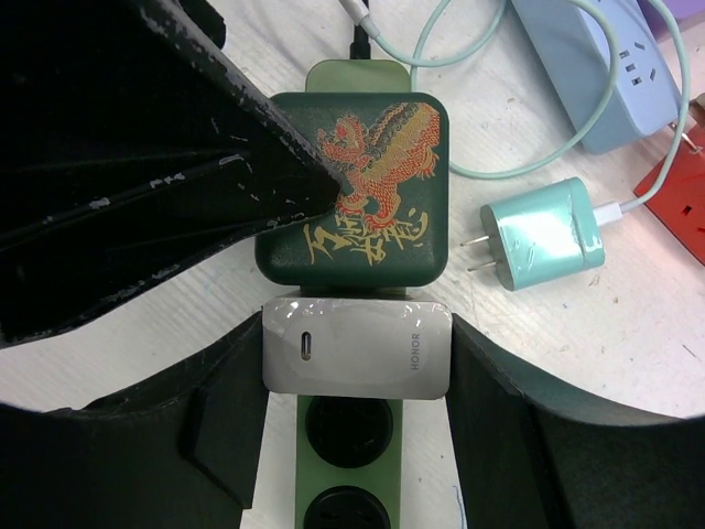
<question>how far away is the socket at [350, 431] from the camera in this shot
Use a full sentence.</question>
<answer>Looking through the camera, the socket at [350, 431] is about 6.9 in away.</answer>
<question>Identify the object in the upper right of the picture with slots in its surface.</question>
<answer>It is a light blue power strip with outlet slots.</answer>
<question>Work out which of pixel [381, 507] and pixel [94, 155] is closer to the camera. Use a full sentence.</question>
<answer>Looking at pixel [381, 507] and pixel [94, 155], the camera sits closer to pixel [94, 155].</answer>
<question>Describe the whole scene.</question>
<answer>A gripper holds a white Honor charger over a green power strip on a pale, scuffed surface. Above it is a dark green case decorated with a red and gold dragon and gold Chinese characters. To the right are a shiny teal charger with a pale cable, a light blue power strip and a red object with slots.</answer>
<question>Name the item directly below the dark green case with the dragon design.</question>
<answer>A white Honor-branded charger is directly below the dark green case.</answer>
